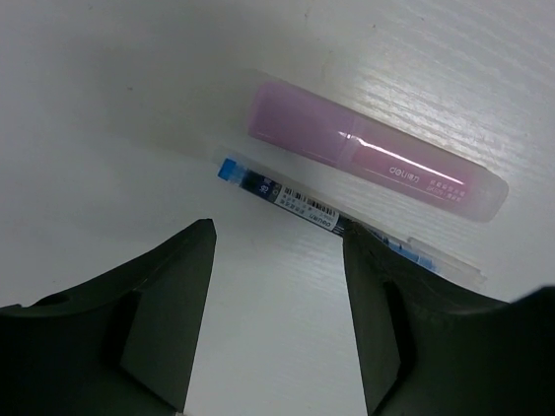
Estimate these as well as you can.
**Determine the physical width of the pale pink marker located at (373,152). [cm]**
2.4 cm

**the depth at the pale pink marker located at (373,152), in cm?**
15.7 cm

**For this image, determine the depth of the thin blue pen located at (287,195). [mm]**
177 mm

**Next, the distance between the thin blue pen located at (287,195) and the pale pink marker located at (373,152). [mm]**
44 mm

